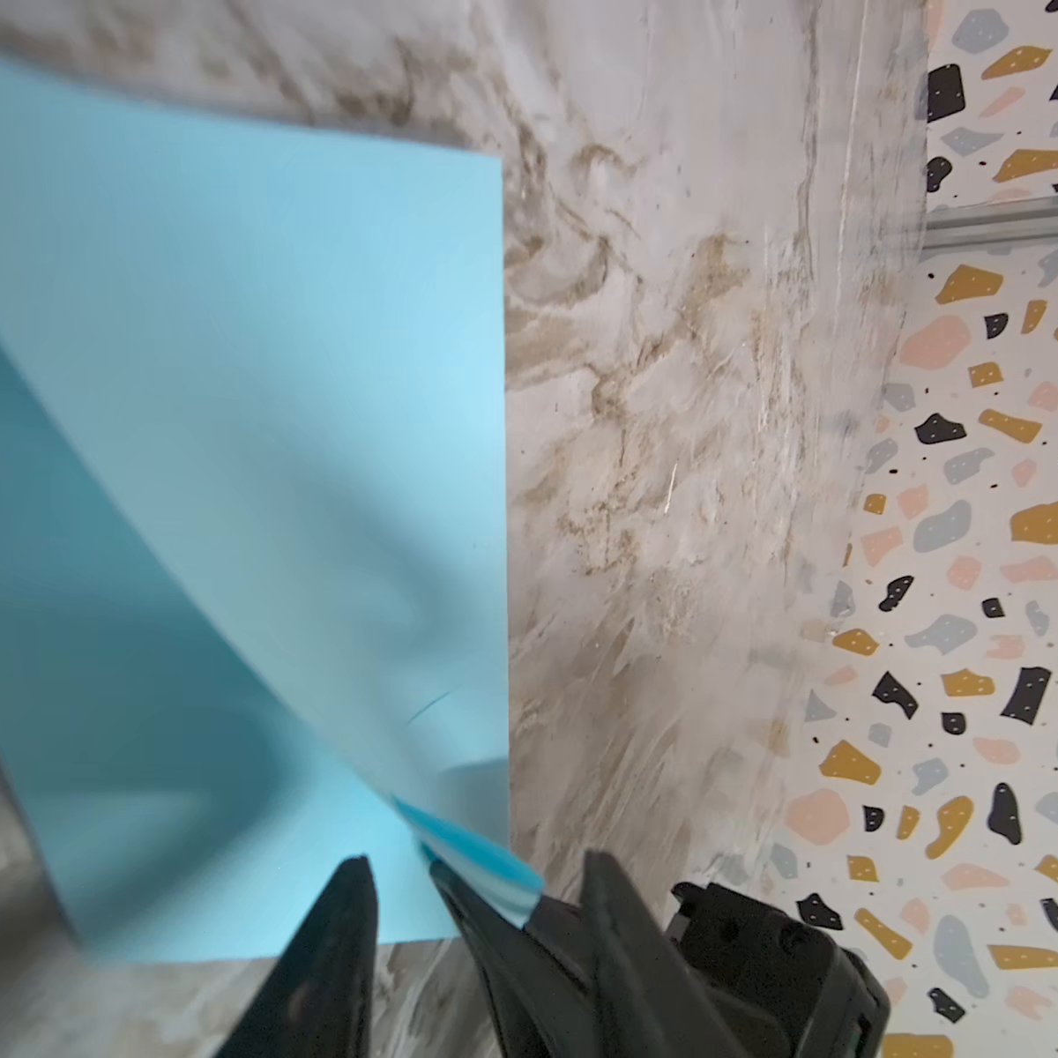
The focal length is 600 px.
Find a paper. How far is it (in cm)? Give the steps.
Position in the image: (154, 321)
Opposite edges: (96, 91), (144, 960)
Size in pixels = √((144 - 96)² + (960 - 91)²) = 870 px
True size ≈ 11.3 cm
Distance = focal length × true size / size in pixels = 600 × 11.3 / 870 = 7.8 cm
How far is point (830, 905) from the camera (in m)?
0.64
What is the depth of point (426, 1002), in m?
0.16
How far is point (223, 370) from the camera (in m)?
0.09
